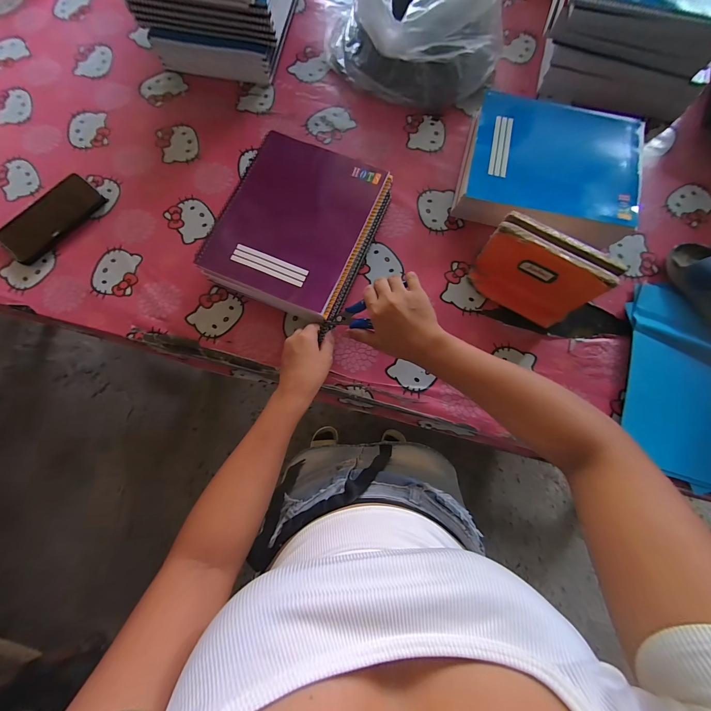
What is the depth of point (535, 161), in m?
0.477
